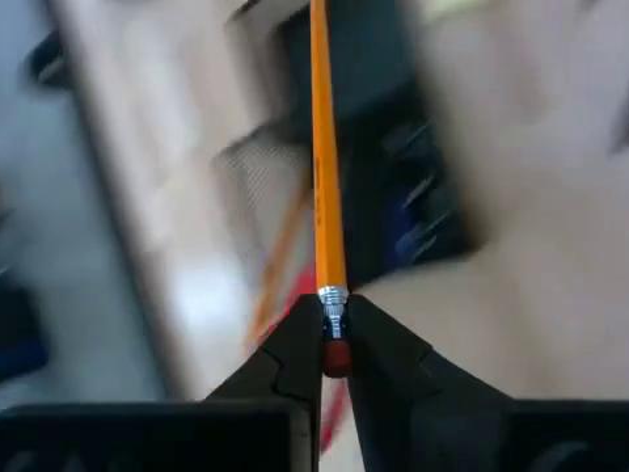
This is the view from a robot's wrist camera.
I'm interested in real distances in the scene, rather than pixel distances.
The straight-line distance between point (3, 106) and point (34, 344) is 54.0 inches.
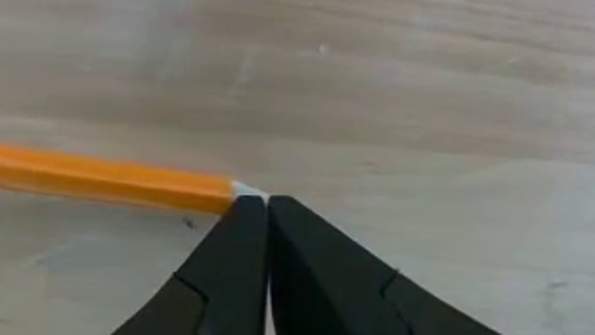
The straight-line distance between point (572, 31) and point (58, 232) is 3.9 inches.
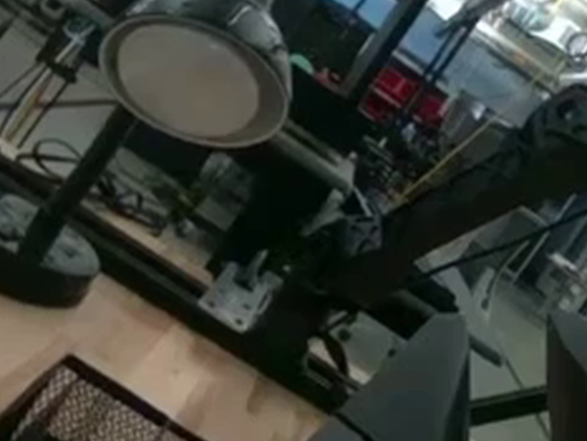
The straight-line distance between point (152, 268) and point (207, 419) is 9.2 inches.
